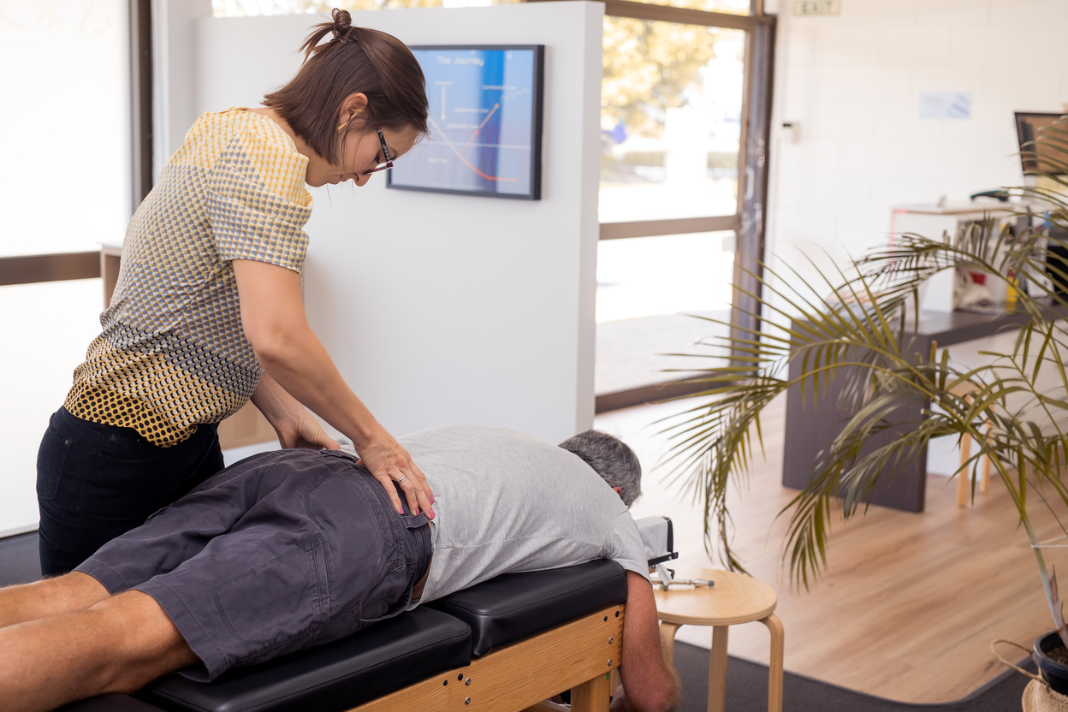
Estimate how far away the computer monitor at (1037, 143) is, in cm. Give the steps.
Edges: (1041, 112), (1041, 175)
Real span ≈ 24.6 cm
Apparent span = 175 − 112 = 63 px
Focal length ≈ 1060 px
Depth = focal length × real span / apparent span = 1060 × 24.6 / 63 = 413.9 cm
